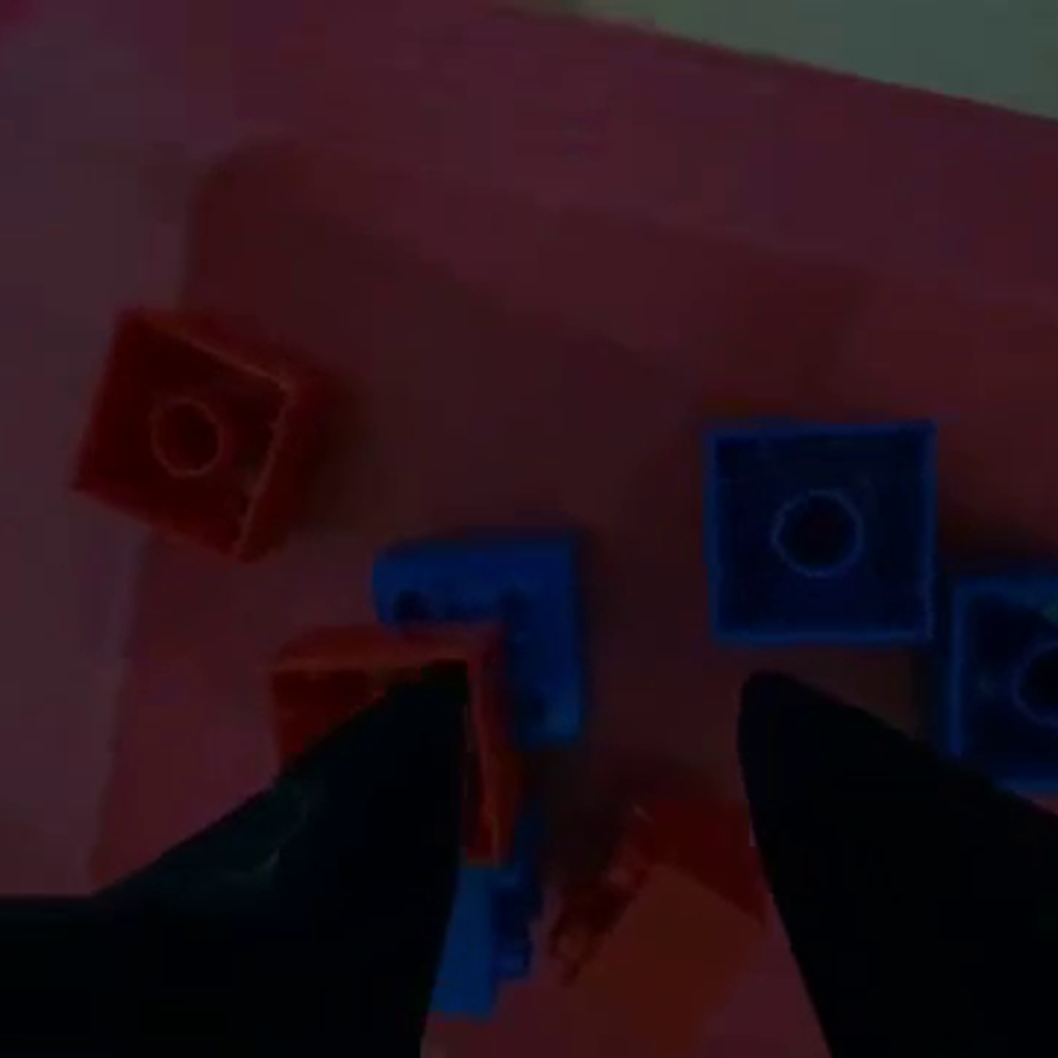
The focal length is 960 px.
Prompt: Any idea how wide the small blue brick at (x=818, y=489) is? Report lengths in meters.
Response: 0.032 m

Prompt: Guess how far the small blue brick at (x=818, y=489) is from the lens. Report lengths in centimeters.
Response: 14.1 cm

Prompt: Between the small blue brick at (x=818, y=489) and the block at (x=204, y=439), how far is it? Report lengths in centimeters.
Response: 10.0 cm

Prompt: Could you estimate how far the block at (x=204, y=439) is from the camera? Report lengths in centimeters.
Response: 16.1 cm

